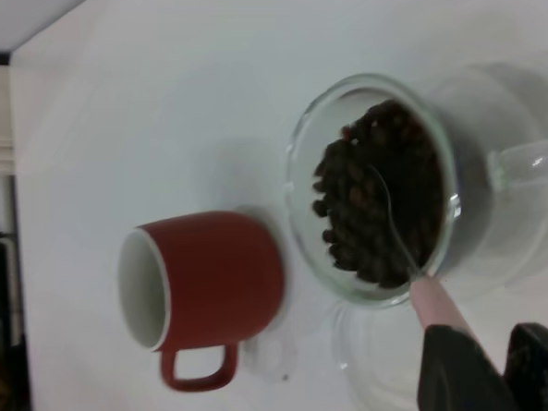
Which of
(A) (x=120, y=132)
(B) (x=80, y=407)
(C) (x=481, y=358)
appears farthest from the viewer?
(B) (x=80, y=407)

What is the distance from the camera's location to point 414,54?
289 millimetres

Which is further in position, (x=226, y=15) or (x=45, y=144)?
(x=45, y=144)

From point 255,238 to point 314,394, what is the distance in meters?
0.108

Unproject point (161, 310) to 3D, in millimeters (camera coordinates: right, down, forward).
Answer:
(-76, 71, 379)

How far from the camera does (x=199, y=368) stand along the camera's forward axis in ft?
1.575

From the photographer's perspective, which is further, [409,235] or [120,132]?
[120,132]

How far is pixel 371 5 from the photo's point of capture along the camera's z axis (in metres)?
0.310

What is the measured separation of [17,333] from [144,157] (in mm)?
1006

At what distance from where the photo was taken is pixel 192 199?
1.539 feet

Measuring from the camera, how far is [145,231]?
1.126 ft

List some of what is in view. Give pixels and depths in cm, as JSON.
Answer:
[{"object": "beans", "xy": [378, 208], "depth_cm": 22.9}]

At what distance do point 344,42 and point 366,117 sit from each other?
0.109m

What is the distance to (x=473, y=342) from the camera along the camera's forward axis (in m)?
0.114

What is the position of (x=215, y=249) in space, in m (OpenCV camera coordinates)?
(-0.036, 0.028, 0.347)

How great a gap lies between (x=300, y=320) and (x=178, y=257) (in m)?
0.095

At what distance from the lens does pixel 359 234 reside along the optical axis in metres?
0.234

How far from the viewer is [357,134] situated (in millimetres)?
239
